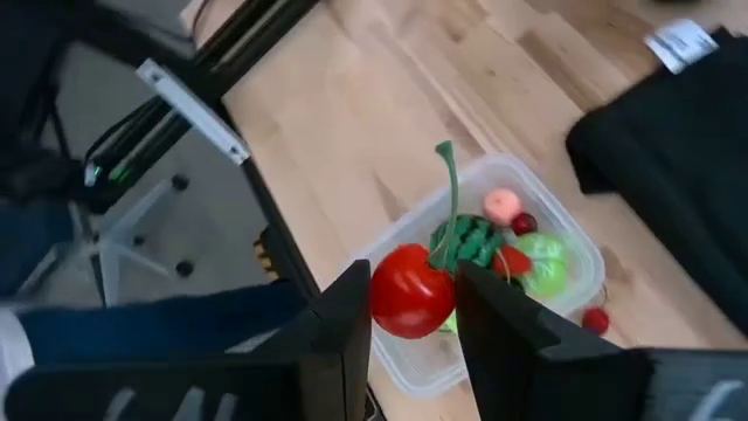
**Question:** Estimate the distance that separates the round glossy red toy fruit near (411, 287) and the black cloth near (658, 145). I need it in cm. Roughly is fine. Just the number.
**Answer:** 29

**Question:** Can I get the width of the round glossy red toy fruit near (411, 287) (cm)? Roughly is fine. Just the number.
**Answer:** 2

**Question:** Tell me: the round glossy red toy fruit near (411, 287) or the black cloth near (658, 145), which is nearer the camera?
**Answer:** round glossy red toy fruit

